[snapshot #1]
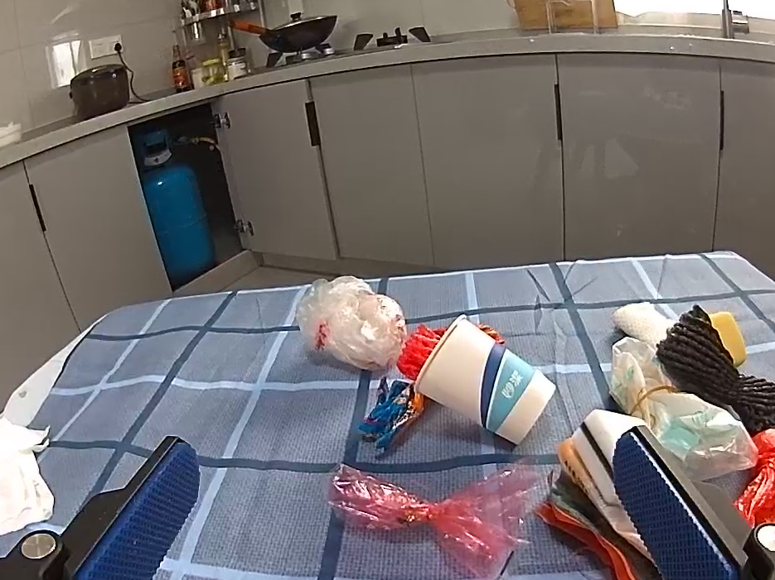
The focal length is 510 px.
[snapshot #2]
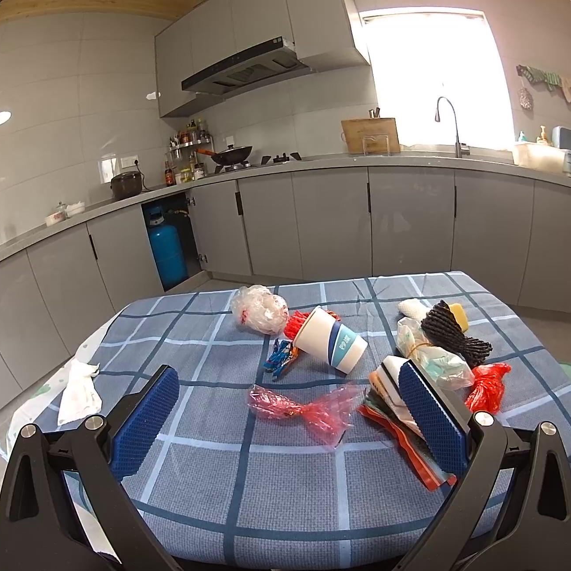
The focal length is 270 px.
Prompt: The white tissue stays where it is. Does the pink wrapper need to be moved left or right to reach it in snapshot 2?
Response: left

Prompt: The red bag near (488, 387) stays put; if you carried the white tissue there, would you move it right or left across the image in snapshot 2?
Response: right

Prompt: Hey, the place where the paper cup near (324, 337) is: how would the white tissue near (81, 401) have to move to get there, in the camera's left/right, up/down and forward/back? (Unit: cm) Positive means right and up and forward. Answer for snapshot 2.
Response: +38.7, +12.1, +2.7

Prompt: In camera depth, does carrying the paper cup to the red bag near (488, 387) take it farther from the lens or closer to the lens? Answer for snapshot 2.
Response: closer

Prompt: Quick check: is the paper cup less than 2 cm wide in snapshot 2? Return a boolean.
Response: false

